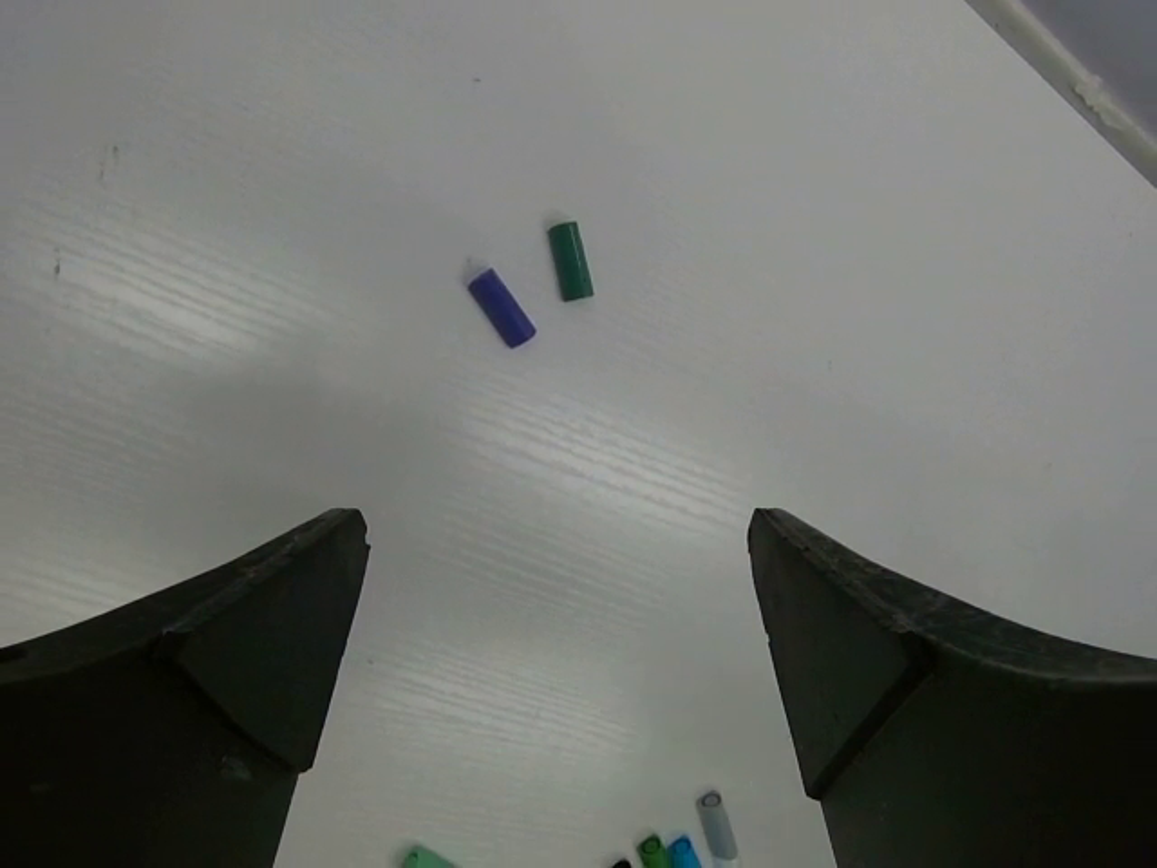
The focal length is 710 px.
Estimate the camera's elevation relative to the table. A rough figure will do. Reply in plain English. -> The camera is 27 centimeters above the table.
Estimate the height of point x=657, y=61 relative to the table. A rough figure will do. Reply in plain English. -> Relative to the table, the height of point x=657, y=61 is 0 centimeters.
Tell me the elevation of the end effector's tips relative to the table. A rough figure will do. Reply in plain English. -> The fingertips are 13 centimeters off the table.
